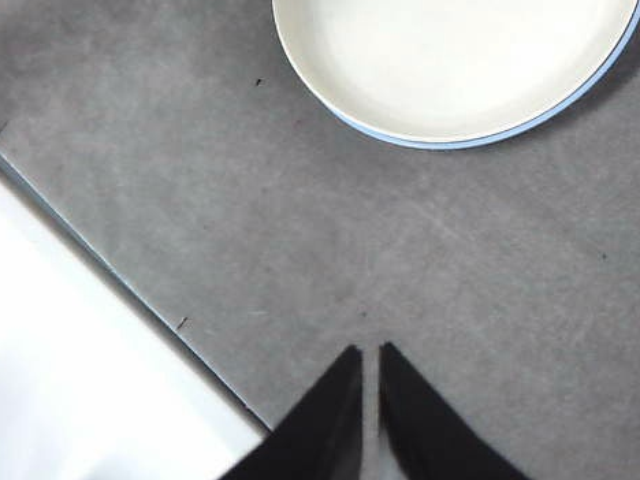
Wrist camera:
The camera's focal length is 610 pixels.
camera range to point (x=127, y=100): 17 inches
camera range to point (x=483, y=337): 12 inches
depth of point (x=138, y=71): 17 inches
